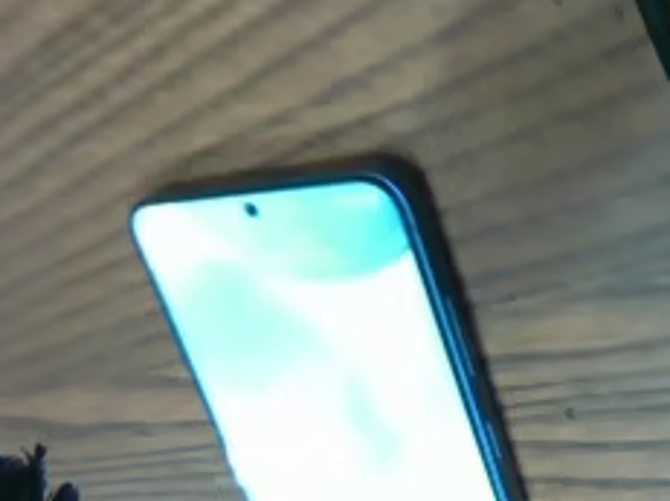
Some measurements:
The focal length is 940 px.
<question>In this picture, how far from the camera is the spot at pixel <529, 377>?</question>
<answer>I'd say 7.7 in.</answer>
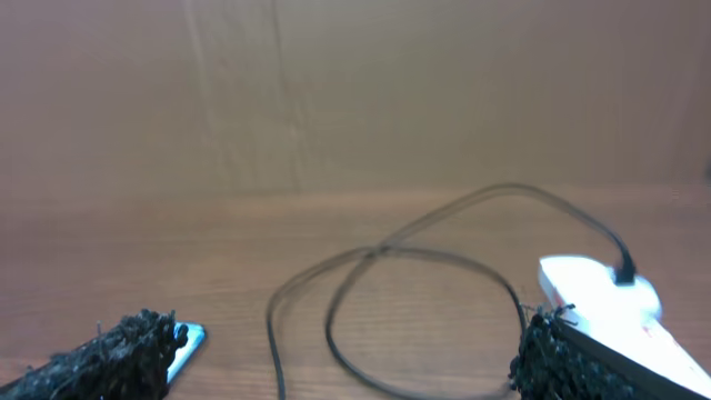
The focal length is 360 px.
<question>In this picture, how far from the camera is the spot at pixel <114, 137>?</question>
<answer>I'd say 26.2 in.</answer>
